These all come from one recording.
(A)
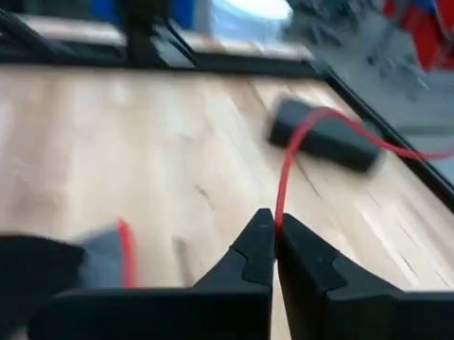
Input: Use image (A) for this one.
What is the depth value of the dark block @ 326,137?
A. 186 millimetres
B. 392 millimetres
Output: B
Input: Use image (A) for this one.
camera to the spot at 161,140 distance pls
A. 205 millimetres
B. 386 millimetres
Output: B
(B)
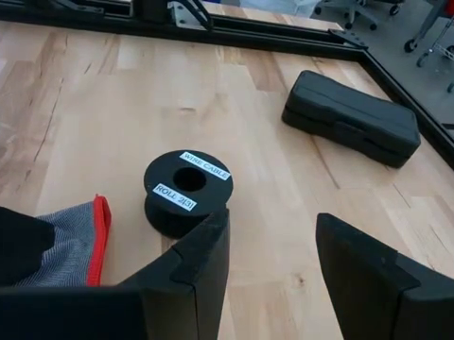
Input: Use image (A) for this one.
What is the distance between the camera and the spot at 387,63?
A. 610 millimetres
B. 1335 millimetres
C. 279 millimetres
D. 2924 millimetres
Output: D
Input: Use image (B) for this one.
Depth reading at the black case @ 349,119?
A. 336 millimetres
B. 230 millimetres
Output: A
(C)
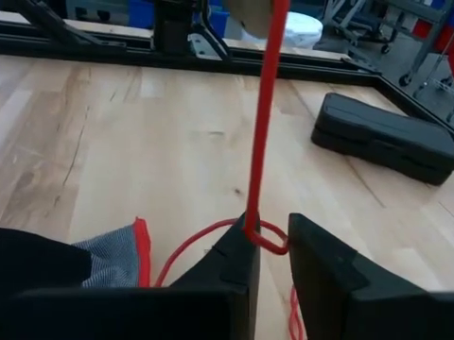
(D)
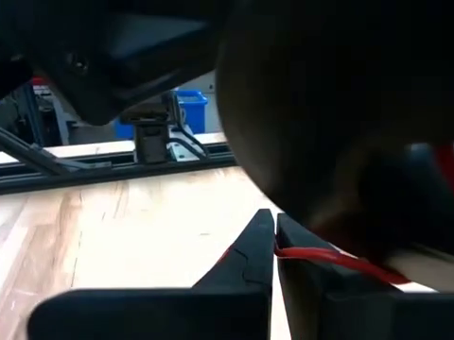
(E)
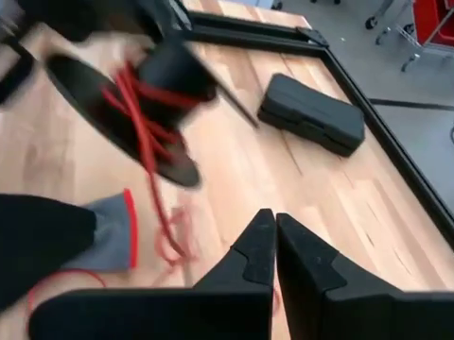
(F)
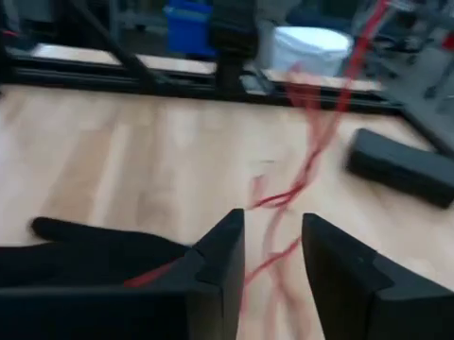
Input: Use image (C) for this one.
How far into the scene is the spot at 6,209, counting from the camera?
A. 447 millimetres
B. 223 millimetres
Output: B
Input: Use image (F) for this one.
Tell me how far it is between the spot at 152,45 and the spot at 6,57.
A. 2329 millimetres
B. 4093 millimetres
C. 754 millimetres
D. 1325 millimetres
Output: A
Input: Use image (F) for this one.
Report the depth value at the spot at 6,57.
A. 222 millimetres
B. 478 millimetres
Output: B
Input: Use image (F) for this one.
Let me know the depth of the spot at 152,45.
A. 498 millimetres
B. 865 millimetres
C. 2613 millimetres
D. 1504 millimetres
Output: C
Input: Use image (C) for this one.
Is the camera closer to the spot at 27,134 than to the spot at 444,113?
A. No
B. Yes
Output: B
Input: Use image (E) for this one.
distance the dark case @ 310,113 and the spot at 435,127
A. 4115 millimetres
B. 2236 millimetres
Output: B
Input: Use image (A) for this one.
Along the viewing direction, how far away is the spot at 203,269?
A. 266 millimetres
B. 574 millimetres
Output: A
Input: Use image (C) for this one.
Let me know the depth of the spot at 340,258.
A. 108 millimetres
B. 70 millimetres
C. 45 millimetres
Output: B
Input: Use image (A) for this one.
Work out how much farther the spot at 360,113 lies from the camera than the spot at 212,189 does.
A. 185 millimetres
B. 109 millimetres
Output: A
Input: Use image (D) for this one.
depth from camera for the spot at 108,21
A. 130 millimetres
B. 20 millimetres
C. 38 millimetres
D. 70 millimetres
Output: D
